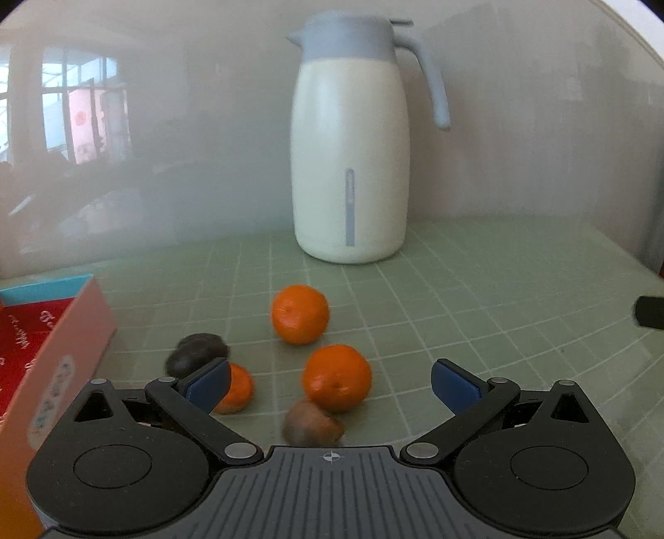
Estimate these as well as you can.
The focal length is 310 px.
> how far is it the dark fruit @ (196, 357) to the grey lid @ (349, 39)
Around 11.2 inches.
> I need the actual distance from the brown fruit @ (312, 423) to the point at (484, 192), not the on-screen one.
Around 17.3 inches.
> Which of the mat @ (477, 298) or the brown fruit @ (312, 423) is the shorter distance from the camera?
The brown fruit.
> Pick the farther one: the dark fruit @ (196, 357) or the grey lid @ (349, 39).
The grey lid.
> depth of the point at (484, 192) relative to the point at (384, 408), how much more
Around 10.0 inches.
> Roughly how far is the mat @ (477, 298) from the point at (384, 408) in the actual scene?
Around 5.9 inches.
